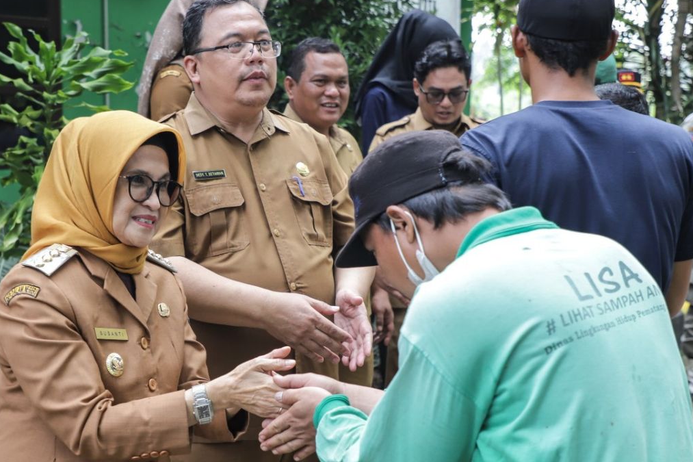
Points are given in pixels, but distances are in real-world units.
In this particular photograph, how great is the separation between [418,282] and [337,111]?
112 inches

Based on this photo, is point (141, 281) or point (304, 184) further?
point (304, 184)

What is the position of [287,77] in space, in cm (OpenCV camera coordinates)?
(-31, -82, 486)

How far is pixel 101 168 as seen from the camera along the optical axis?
243 cm

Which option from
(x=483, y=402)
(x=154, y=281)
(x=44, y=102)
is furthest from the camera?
(x=44, y=102)

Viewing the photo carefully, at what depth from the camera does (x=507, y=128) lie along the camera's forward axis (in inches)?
96.0

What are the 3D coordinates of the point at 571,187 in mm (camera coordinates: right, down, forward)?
(593, -115, 2401)

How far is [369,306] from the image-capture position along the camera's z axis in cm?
386

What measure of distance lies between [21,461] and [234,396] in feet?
1.79

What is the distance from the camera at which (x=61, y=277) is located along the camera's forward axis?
2359mm

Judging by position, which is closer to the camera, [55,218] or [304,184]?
[55,218]

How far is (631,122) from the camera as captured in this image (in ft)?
8.12

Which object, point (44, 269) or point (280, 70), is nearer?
point (44, 269)

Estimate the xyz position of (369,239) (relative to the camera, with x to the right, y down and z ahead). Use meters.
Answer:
(0.05, 0.02, 2.11)

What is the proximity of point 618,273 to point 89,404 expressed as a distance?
130 centimetres

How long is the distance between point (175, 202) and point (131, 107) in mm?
4687

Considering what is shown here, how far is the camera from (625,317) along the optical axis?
169cm

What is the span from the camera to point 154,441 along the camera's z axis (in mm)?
2324

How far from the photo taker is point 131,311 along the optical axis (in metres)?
2.46

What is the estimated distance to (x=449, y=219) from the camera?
190cm

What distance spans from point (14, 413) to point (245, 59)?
1404 millimetres

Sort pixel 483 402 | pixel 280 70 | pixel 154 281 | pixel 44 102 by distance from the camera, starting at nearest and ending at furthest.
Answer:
pixel 483 402 → pixel 154 281 → pixel 44 102 → pixel 280 70

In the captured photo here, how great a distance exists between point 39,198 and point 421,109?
9.24ft
